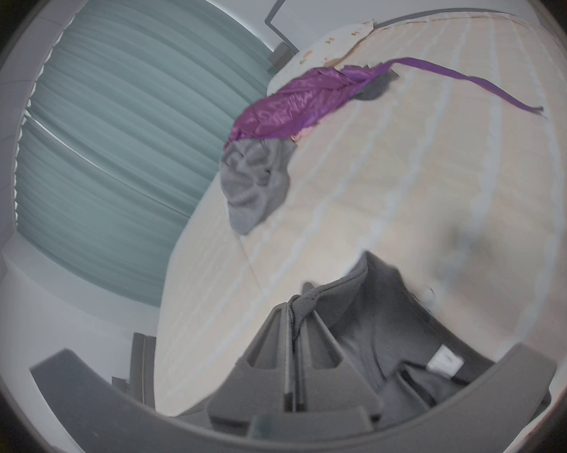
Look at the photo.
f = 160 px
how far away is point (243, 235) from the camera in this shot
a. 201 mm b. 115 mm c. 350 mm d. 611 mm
c

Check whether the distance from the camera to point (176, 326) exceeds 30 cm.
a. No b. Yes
b

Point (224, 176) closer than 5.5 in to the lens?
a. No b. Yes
a

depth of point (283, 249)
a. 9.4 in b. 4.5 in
a

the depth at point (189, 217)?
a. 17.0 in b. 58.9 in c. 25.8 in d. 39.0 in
b

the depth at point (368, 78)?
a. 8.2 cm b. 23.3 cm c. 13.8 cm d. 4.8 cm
b

